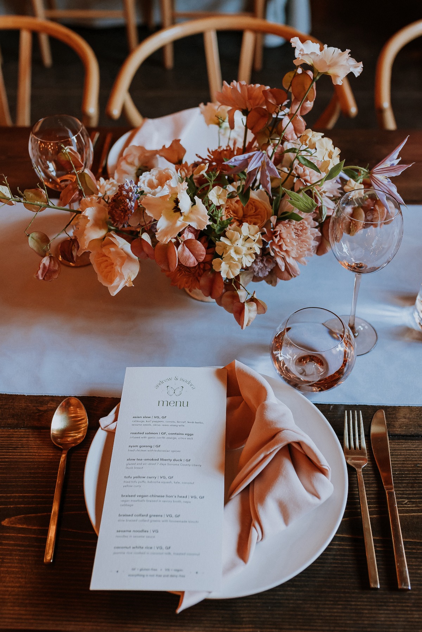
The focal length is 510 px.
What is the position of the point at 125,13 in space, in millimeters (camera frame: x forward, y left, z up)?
(2803, 473, 1674)

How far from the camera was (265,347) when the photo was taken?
0.81 metres

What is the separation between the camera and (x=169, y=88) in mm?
2908

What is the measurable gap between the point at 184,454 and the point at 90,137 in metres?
0.83

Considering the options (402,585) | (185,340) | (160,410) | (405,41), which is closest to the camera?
(402,585)

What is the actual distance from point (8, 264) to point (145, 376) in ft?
1.41

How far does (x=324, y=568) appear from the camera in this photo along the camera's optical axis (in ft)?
1.94

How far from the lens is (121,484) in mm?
611

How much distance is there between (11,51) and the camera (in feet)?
10.4

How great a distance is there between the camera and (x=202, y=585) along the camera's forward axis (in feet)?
1.74

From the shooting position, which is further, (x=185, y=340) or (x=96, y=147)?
(x=96, y=147)

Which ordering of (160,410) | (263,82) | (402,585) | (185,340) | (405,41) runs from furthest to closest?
(263,82) > (405,41) > (185,340) > (160,410) > (402,585)

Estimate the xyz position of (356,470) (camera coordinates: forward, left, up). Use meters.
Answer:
(0.67, -0.19, -0.20)

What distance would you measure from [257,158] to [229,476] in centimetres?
40

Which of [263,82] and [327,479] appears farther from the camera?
[263,82]

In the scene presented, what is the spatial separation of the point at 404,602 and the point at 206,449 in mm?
279

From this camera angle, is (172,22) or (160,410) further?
(172,22)

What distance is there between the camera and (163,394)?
0.69 meters

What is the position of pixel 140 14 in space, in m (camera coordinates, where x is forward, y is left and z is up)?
(3.13, 0.44, 1.87)

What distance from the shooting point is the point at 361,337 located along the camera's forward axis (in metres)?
0.82

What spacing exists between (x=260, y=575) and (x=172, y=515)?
0.38 feet

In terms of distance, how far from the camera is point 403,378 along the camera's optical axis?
0.77 meters

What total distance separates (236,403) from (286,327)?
0.42 feet
